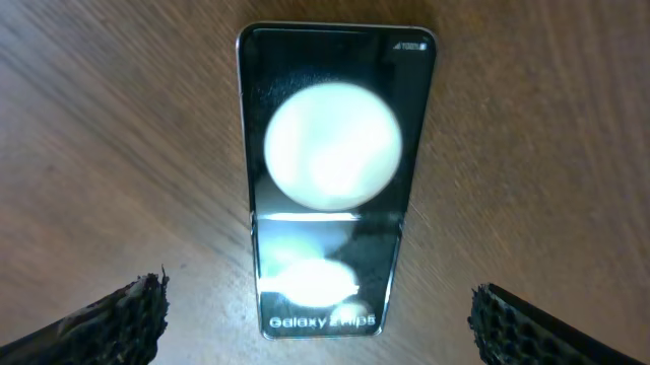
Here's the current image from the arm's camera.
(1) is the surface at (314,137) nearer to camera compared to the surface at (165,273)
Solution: yep
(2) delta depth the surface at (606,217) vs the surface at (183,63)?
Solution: approx. 2.0in
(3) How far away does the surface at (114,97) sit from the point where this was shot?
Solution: approx. 5.1in
